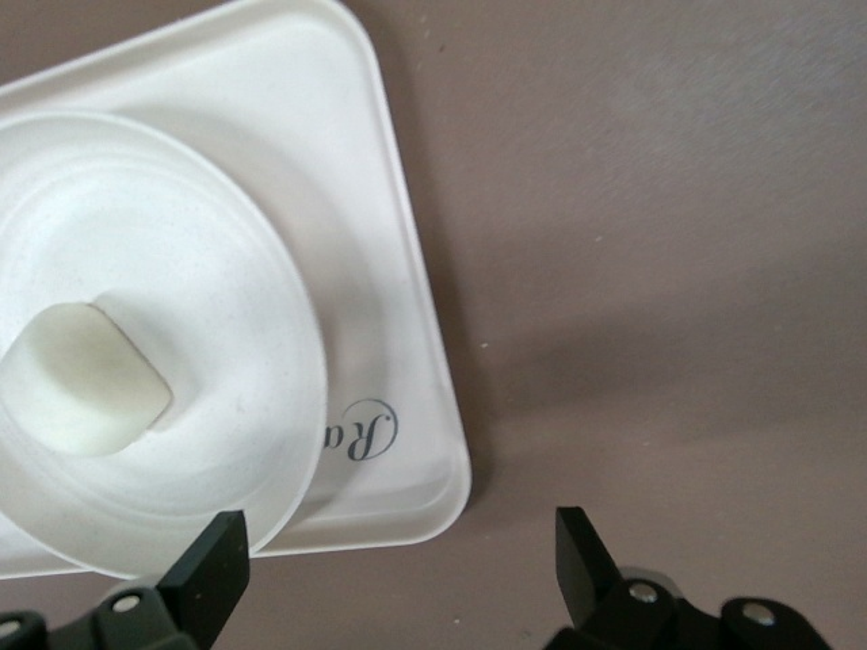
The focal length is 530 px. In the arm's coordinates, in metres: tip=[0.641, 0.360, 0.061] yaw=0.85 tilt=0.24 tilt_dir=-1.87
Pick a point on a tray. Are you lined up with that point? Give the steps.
Tray: pixel (266, 84)
Spot straight below the gripper: (440, 440)
Offset right in the picture ≈ -0.065 m
Offset up in the picture ≈ 0.142 m
Picture right, in the arm's axes = (cos(yaw), sin(yaw)) = (cos(0.85), sin(0.85)) = (0.660, 0.751)
Picture up, in the arm's axes = (-sin(yaw), cos(yaw)) = (-0.751, 0.660)
Move = offset right × picture right + offset up × picture up = -0.065 × (0.660, 0.751) + 0.142 × (-0.751, 0.660) = (-0.150, 0.045) m
Goal = tip + move = (0.641, 0.360) + (-0.150, 0.045) = (0.491, 0.405) m
Distance to move = √((-0.150)² + 0.045²) = 0.157 m
Lined up (within 0.02 m)? 0.157 ≥ 0.02, so no
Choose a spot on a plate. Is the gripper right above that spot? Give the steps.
Plate: pixel (122, 222)
Spot straight below the gripper: (440, 440)
Offset right in the picture ≈ -0.137 m
Offset up in the picture ≈ 0.090 m
Picture right, in the arm's axes = (cos(yaw), sin(yaw)) = (cos(0.85), sin(0.85)) = (0.660, 0.751)
Picture up, in the arm's axes = (-sin(yaw), cos(yaw)) = (-0.751, 0.660)
Move = offset right × picture right + offset up × picture up = -0.137 × (0.660, 0.751) + 0.090 × (-0.751, 0.660) = (-0.158, -0.043) m
Goal = tip + move = (0.641, 0.360) + (-0.158, -0.043) = (0.483, 0.317) m
Distance to move = √((-0.158)² + (-0.043)²) = 0.164 m
Lined up (within 0.02 m)? 0.164 ≥ 0.02, so no
